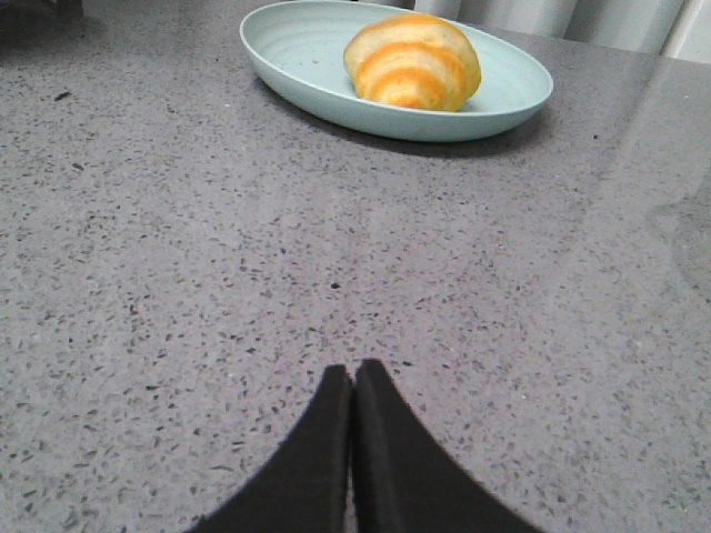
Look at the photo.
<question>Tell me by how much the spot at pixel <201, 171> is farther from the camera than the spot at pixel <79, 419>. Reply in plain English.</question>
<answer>My estimate is 10.5 centimetres.</answer>
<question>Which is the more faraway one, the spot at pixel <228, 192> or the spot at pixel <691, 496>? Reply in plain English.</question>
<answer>The spot at pixel <228, 192> is the farther one.</answer>
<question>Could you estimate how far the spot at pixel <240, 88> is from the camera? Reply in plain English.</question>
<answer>Close to 33.2 centimetres.</answer>
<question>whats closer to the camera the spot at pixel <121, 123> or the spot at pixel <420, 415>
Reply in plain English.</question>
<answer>The spot at pixel <420, 415>.</answer>
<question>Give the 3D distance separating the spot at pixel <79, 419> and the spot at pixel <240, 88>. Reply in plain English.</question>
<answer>About 23.5 centimetres, straight-line.</answer>
